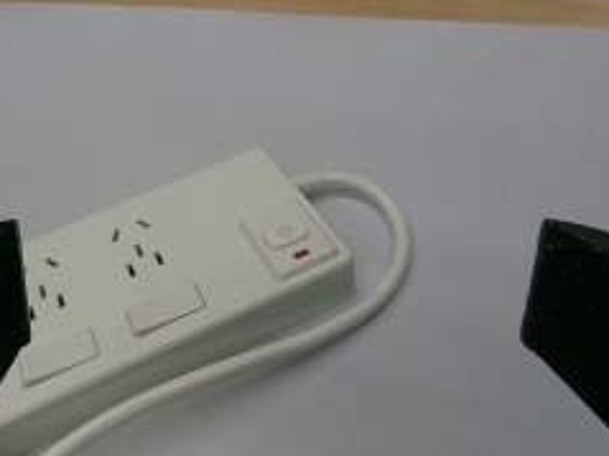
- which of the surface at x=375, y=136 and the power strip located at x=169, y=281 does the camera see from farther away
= surface at x=375, y=136
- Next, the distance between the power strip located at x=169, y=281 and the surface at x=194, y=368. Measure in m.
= 0.036
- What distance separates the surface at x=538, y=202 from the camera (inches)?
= 10.8
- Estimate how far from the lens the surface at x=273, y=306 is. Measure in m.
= 0.218
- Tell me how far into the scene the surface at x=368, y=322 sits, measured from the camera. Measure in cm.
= 23.3
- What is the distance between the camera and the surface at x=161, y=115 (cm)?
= 33.9
